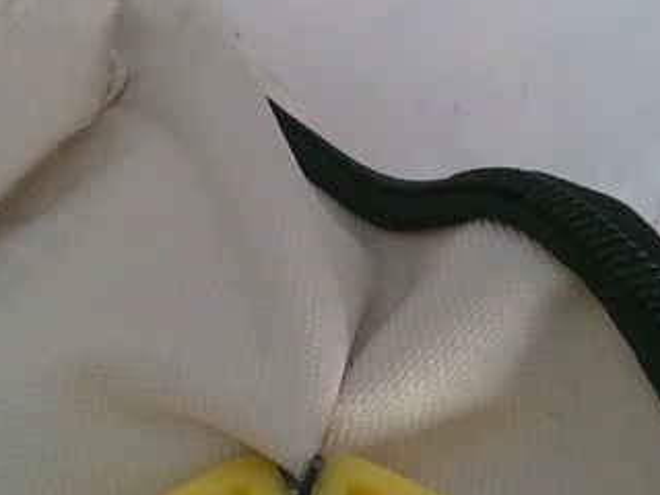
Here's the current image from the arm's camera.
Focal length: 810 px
(1) I need to know if the spot at <592, 60> is closer than 20 cm to the camera.
Solution: No
(2) How far apart are the spot at <526, 135> and the spot at <312, 97> in real space, point to point (centimetres)?
Solution: 10.4 cm
(3) Tell me: the spot at <312, 97> or the spot at <625, 238>, which is nearer the camera?
Solution: The spot at <625, 238>
(4) Is it more than 20 cm from the camera to the spot at <531, 69>?
Solution: Yes
(5) What distance separates the spot at <526, 135> from the camera (centimetres)?
Solution: 36.4 cm
(6) From the viewpoint of this shot, is the spot at <310, 465> under 12 cm away?
Solution: Yes
